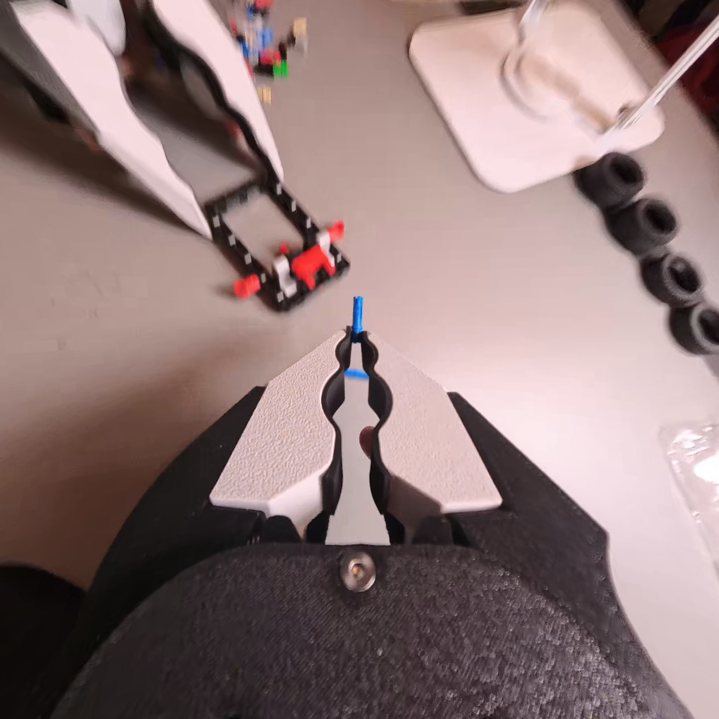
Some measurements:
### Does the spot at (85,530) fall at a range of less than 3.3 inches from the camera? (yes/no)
no

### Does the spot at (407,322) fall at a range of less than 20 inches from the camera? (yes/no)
yes

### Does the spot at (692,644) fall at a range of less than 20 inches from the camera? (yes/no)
yes

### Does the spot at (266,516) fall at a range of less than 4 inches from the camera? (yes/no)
yes

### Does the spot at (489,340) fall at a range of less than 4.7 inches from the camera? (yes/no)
no

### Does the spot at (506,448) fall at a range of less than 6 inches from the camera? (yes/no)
yes

